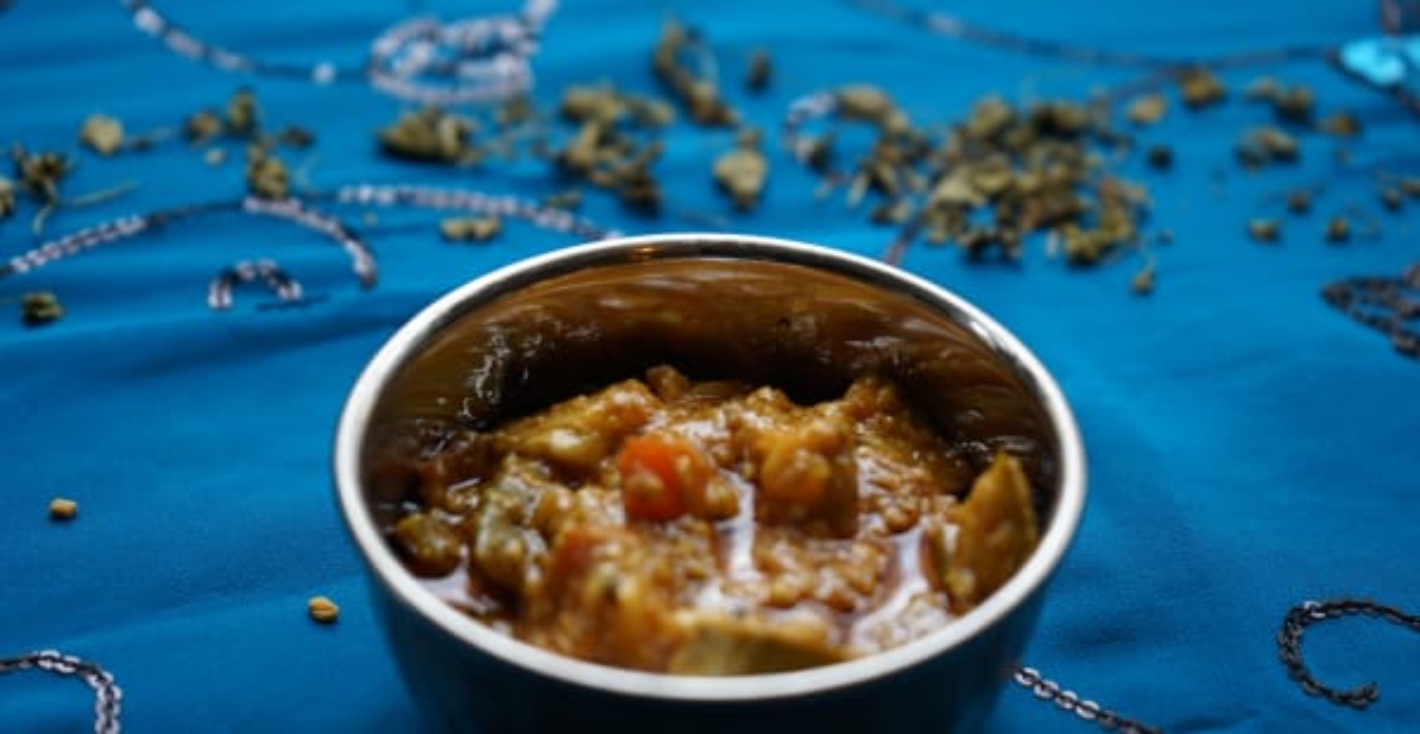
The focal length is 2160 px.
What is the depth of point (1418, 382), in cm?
38.8
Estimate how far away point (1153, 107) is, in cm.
47.8
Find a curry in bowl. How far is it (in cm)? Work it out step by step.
Pixel: (711, 469)
Opposite edges: (365, 460), (1051, 474)
Size in pixels = √((1051 − 365)² + (474 − 460)²) = 686 px
Real size ≈ 9.7 cm
Depth = focal length × real size / size in pixels = 2160 × 9.7 / 686 = 30.5 cm
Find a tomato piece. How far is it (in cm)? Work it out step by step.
Pixel: (661, 477)
Opposite edges: (621, 479), (708, 474)
Size in pixels = √((708 − 621)² + (479 − 474)²) = 87 px
Real size ≈ 1.2 cm
Depth = focal length × real size / size in pixels = 2160 × 1.2 / 87 = 29.8 cm
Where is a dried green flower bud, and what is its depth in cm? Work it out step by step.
Pixel: (431, 138)
Opposite edges: (379, 133), (472, 140)
Size in pixels = √((472 − 379)² + (140 − 133)²) = 93 px
Real size ≈ 1.9 cm
Depth = focal length × real size / size in pixels = 2160 × 1.9 / 93 = 44.1 cm
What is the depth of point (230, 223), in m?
0.415
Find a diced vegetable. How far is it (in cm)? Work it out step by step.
Pixel: (990, 533)
Opposite edges: (964, 607), (1016, 460)
Size in pixels = √((1016 − 964)² + (607 − 460)²) = 156 px
Real size ≈ 2.1 cm
Depth = focal length × real size / size in pixels = 2160 × 2.1 / 156 = 29.1 cm
